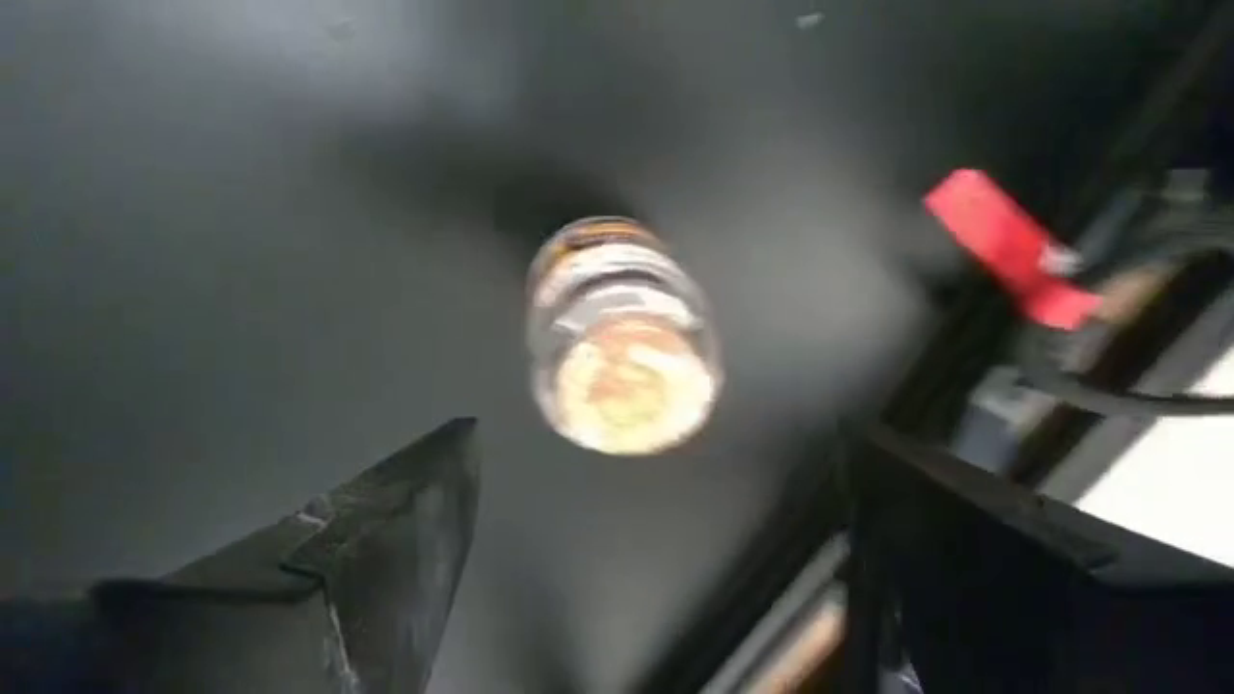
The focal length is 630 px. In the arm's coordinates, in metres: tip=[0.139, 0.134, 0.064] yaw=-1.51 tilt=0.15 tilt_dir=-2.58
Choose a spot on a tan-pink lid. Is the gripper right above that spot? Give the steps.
Tan-pink lid: pixel (621, 338)
Going straight down, the gripper lands at: (662, 399)
Error right in the picture ~ -0.007 m
Error up in the picture ~ 0.012 m
Picture right, in the arm's axes = (cos(yaw), sin(yaw)) = (cos(-1.51), sin(-1.51)) = (0.061, -0.998)
Picture up, in the arm's axes = (-sin(yaw), cos(yaw)) = (0.998, 0.061)
Move = error right * picture right + error up * picture up = -0.007 * (0.061, -0.998) + 0.012 * (0.998, 0.061) = (0.012, 0.008) m
Target = tip + move = (0.139, 0.134) + (0.012, 0.008) = (0.151, 0.142) m
Length of the move = sqrt(0.012**2 + 0.008**2) = 0.014 m
Lined up (within 0.02 m)? 0.014 < 0.02, so yes
